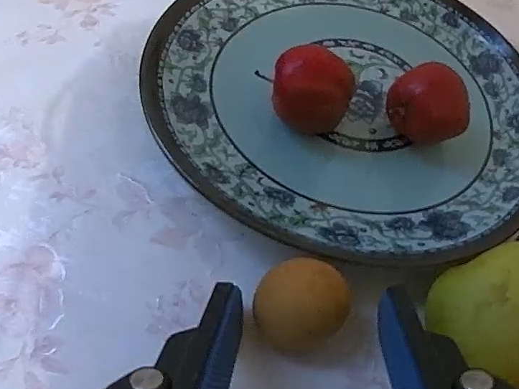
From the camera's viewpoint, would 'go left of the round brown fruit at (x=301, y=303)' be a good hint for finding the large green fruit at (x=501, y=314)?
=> no
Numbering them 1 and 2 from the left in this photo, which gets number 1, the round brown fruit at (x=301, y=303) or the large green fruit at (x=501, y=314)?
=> the round brown fruit
